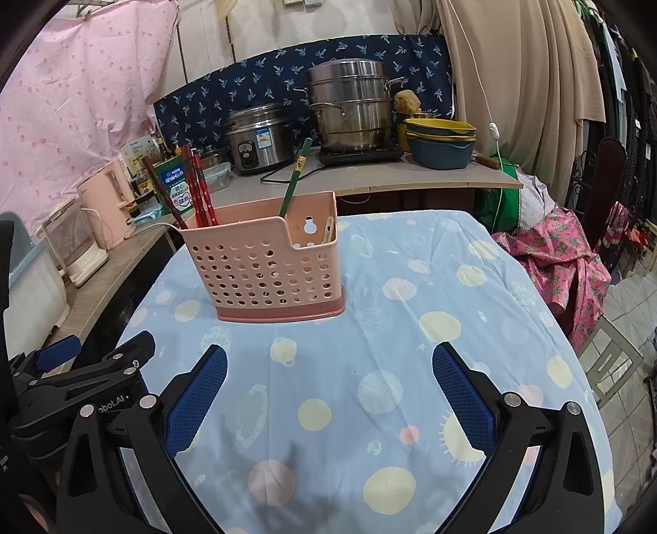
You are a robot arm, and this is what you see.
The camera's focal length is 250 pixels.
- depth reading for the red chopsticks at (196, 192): 29.1 centimeters
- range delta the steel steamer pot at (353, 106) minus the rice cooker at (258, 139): -13.7 centimeters
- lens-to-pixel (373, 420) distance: 21.5 centimeters
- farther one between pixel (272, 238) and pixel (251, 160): pixel (251, 160)
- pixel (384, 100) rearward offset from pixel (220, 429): 45.3 centimeters
